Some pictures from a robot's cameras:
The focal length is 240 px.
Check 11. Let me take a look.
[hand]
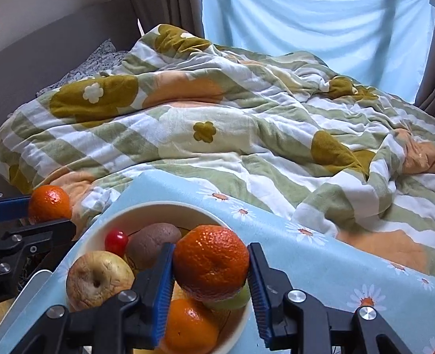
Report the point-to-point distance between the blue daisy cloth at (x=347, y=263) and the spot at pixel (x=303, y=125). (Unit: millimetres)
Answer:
about 472 millimeters
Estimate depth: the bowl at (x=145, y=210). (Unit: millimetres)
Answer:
about 279 millimeters
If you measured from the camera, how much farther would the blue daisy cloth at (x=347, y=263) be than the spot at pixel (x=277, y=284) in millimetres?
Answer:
about 164 millimeters
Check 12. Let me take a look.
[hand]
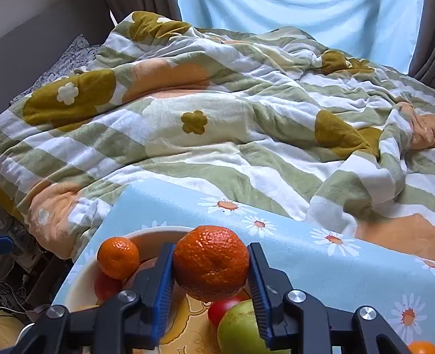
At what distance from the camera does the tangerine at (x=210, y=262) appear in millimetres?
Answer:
about 97 millimeters
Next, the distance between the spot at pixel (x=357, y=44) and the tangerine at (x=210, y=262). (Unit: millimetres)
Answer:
about 1376 millimeters
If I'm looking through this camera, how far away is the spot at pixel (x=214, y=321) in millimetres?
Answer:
about 168 millimeters
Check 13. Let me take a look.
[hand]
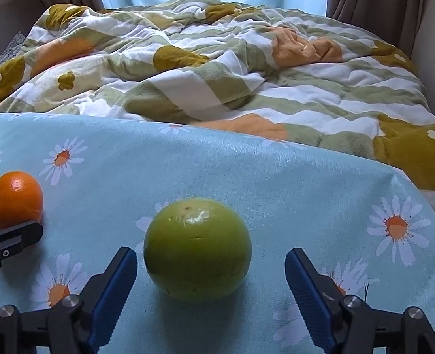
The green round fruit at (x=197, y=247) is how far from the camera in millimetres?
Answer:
about 96 millimeters
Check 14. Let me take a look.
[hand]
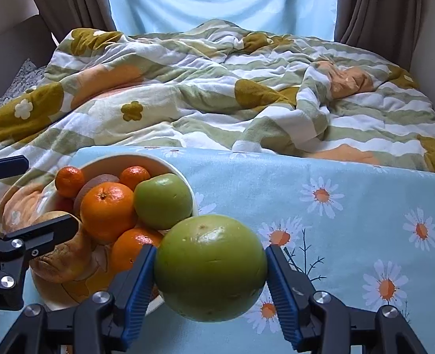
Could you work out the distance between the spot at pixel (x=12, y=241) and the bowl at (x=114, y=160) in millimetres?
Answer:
about 191 millimeters
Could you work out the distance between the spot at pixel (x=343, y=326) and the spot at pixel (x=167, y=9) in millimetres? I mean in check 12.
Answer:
about 1423 millimeters
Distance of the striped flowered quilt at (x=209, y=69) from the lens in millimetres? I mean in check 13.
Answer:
about 444 millimeters
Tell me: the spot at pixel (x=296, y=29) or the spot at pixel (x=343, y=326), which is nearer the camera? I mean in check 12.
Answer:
the spot at pixel (x=343, y=326)
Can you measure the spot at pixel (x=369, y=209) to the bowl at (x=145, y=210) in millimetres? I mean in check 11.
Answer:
about 452 millimeters
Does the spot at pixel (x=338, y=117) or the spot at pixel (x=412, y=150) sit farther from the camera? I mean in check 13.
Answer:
the spot at pixel (x=338, y=117)
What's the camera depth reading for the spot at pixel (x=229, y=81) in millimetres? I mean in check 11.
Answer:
about 772 millimeters
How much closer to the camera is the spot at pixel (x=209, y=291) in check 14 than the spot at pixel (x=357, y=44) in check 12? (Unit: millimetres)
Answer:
895 millimeters
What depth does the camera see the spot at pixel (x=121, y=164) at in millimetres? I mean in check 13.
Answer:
about 188 millimeters
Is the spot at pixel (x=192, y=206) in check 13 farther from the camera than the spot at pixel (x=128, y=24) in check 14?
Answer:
no
